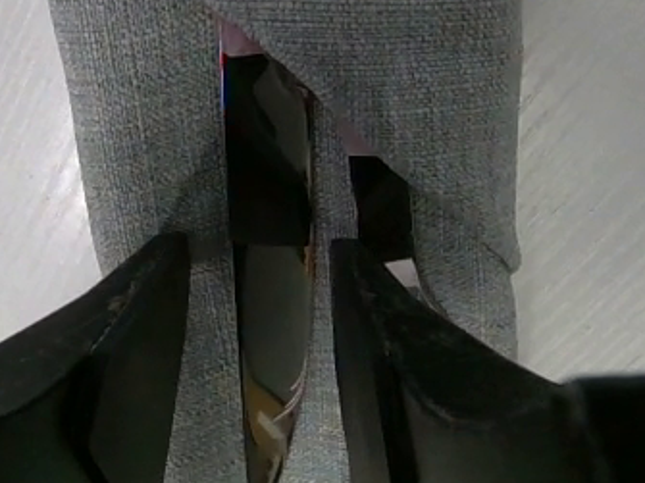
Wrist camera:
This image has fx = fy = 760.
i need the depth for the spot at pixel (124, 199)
Looks like 14.6 centimetres.
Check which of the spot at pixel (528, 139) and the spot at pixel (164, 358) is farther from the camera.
The spot at pixel (528, 139), it's more distant.
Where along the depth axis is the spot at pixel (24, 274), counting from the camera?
17.9 centimetres from the camera.
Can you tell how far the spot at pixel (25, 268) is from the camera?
Roughly 17.8 centimetres from the viewpoint.
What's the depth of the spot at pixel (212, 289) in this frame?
15.9 centimetres from the camera.
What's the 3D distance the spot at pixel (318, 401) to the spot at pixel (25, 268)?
Approximately 7.6 centimetres.
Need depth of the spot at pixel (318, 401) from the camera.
About 17.5 centimetres.
